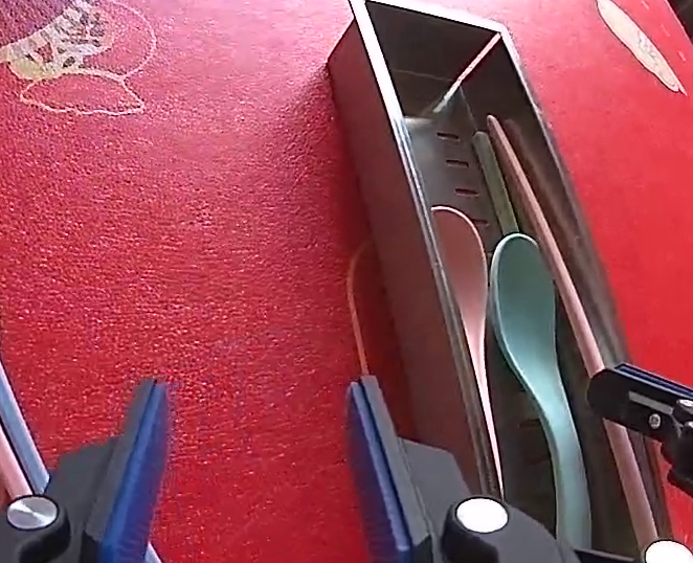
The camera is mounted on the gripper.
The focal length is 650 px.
the spot at column 305, row 1 z-depth	31.1 centimetres
the spot at column 441, row 178 z distance from camera	29.9 centimetres
the spot at column 649, row 289 depth (from camera)	34.9 centimetres
the spot at column 457, row 379 distance from lens	20.8 centimetres
the spot at column 641, row 412 depth (from camera)	21.3 centimetres
the spot at column 162, row 374 depth (from camera)	20.3 centimetres
viewer distance to the spot at column 82, row 332	19.5 centimetres
3D dist the spot at column 305, row 1 to the spot at column 441, row 178	11.7 centimetres
